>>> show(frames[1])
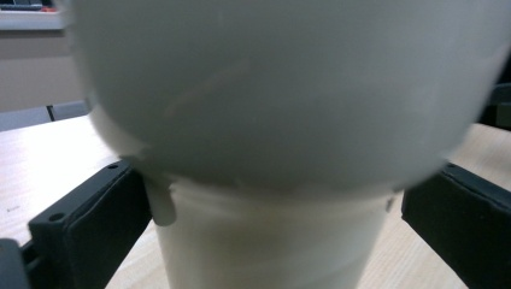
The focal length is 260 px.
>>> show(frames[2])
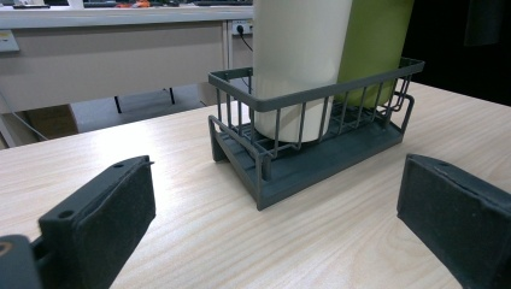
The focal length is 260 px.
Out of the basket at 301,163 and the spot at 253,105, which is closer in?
spot at 253,105
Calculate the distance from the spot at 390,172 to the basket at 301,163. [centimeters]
10.8
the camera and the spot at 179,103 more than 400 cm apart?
no
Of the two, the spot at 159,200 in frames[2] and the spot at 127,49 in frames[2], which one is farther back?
spot at 127,49 in frames[2]
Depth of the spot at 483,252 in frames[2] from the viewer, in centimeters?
6.5
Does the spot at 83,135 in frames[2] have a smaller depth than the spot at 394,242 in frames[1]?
no
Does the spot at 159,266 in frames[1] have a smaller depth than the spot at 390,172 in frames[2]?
yes
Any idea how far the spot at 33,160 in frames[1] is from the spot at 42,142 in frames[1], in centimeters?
5.2
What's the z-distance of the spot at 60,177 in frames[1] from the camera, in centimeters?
27.9
